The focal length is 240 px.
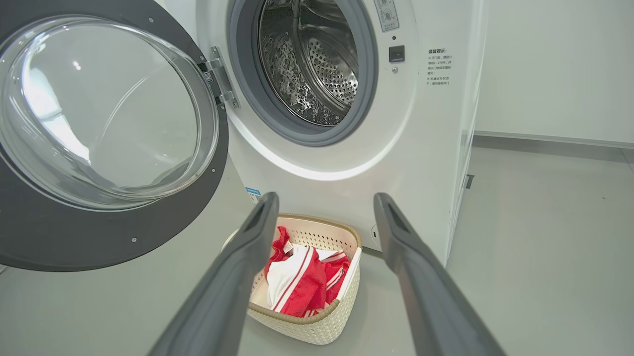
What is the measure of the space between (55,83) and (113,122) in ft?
0.24

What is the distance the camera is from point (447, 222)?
16.95 inches

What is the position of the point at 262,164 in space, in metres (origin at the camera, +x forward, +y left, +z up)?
(0.640, 0.134, 0.030)

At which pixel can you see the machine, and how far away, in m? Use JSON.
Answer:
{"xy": [347, 162], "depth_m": 0.501}

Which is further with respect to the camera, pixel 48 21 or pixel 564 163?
pixel 564 163

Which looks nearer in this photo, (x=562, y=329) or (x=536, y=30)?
(x=562, y=329)

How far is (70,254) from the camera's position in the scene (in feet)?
0.99

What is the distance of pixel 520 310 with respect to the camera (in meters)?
0.43

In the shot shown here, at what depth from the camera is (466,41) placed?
0.904 ft

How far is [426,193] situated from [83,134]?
0.51 metres

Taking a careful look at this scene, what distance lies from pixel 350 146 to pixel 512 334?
0.44 m

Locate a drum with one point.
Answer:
(312, 60)

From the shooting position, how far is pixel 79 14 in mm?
291

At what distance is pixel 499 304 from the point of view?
0.45 m

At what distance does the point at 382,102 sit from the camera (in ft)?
1.27

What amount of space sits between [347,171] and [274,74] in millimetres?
257

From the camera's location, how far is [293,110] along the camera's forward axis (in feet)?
1.75

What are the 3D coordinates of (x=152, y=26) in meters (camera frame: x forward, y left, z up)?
(0.362, 0.246, 0.229)

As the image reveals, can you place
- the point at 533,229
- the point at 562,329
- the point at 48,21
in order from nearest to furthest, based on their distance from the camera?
the point at 48,21
the point at 562,329
the point at 533,229
